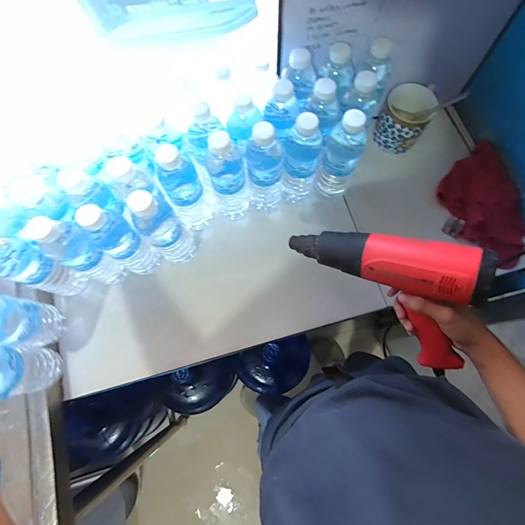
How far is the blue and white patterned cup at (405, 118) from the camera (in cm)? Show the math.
Opposite edges: (424, 84), (380, 149)
True size ≈ 15.3 cm
Apparent size = √((424 − 380)² + (149 − 84)²) = 78 px
Focal length ≈ 310 px
Depth = focal length × true size ÷ apparent size = 310 × 15.3 ÷ 78 = 60.8 cm
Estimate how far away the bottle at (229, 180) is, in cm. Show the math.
Opposite edges: (215, 130), (238, 219)
True size ≈ 15.3 cm
Apparent size = √((238 − 215)² + (219 − 130)²) = 92 px
Depth = focal length × true size ÷ apparent size = 310 × 15.3 ÷ 92 = 51.6 cm
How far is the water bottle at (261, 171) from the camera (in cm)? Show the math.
Opposite edges: (263, 120), (263, 210)
True size ≈ 15.2 cm
Apparent size = 210 − 120 = 90 px
Depth = focal length × true size ÷ apparent size = 310 × 15.2 ÷ 90 = 52.4 cm
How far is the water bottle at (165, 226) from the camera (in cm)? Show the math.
Opposite edges: (132, 191), (188, 260)
True size ≈ 14.4 cm
Apparent size = √((188 − 132)² + (260 − 191)²) = 89 px
Depth = focal length × true size ÷ apparent size = 310 × 14.4 ÷ 89 = 50.2 cm
